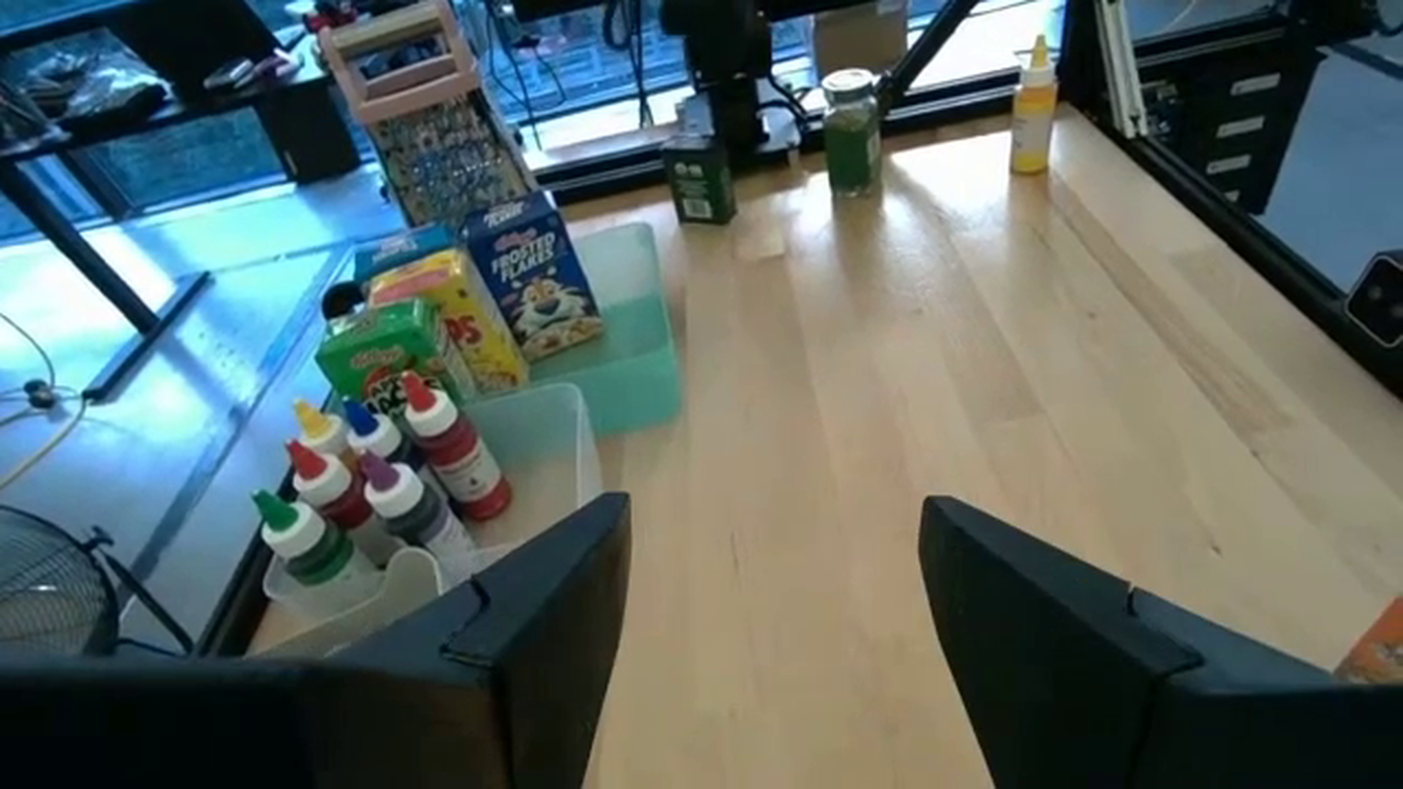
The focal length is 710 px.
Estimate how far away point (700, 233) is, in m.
0.702
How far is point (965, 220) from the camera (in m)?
0.626
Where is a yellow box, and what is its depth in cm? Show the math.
Location: (441, 277)
Edge pixels: (399, 265), (526, 365)
Apparent size = √((526 − 399)² + (365 − 265)²) = 162 px
Physical size ≈ 11.9 cm
Distance = focal length × physical size ÷ apparent size = 710 × 11.9 ÷ 162 = 52.2 cm
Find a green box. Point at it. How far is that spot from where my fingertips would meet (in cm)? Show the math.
Where the fingertips would meet: pixel (773, 525), depth ≈ 11.0 cm
Green box: pixel (386, 340), depth ≈ 45.5 cm
Forward = object depth − fingertip depth = 45.5 − 11.0 = 34.5 cm
Right of the fingertips ≈ -21.7 cm
Down from the fingertips ≈ -5.8 cm
Total distance = √(forward² + right² + down²) = √(34.5² + (-21.7)² + (-5.8)²) = 41.2 cm
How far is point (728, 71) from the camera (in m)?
0.681
